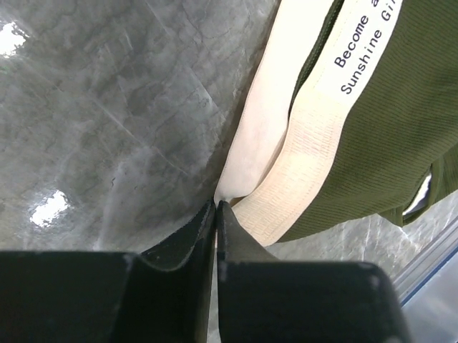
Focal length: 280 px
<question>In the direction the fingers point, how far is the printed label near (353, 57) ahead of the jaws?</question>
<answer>About 5.6 centimeters.</answer>
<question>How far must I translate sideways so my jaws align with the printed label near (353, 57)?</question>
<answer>Right 7.0 centimeters.</answer>
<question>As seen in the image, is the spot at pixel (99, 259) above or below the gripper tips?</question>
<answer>Below.</answer>
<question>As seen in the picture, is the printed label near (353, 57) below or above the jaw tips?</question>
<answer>Above.</answer>
